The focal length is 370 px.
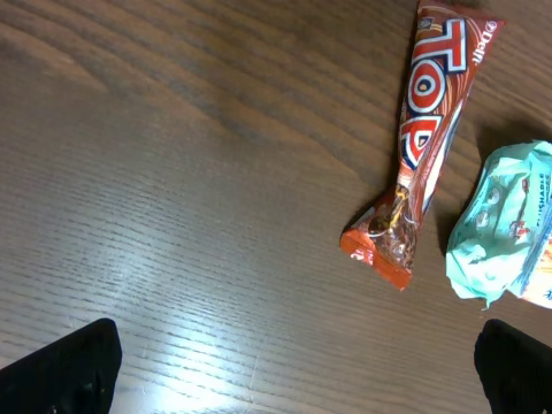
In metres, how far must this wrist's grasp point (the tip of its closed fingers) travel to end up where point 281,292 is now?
0.17

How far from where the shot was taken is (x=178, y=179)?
23.6cm

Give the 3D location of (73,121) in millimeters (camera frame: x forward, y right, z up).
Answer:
(222, -117, 50)

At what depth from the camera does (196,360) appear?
0.26 meters

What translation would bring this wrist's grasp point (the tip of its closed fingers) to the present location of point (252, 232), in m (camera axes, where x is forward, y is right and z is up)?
(0.153, -0.020, 0.017)

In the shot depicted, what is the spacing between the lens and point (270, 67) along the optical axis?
22.9 cm

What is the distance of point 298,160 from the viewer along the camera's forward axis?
0.24 metres

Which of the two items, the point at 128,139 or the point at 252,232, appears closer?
the point at 128,139

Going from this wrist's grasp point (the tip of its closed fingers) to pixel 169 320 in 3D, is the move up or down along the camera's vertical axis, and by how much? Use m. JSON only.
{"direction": "down", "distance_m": 0.042}

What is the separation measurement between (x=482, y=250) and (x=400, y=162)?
0.266 ft

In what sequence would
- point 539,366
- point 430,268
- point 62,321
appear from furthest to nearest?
point 430,268 > point 62,321 > point 539,366

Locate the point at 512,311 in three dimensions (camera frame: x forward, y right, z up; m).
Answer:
(0.287, 0.190, -0.084)

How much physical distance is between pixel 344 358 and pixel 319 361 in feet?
0.06

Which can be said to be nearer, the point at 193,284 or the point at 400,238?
the point at 400,238

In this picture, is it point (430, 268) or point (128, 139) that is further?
point (430, 268)

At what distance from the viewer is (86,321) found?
0.809 ft

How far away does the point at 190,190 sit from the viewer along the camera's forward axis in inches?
9.37

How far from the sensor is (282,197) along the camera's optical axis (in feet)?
0.81

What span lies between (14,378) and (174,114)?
18.3cm

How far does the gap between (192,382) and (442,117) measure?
0.24 meters

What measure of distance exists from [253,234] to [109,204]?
90 mm

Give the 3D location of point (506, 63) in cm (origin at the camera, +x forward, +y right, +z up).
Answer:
(24.6, 15.8, 9.8)

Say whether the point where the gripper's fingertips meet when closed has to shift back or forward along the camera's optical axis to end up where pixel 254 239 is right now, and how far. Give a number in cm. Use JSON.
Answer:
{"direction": "forward", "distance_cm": 15.4}

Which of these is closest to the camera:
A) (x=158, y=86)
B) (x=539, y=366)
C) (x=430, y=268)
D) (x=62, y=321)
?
(x=539, y=366)

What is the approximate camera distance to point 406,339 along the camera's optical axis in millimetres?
280

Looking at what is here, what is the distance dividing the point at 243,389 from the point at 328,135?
19.0 cm

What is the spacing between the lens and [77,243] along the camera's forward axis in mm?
236
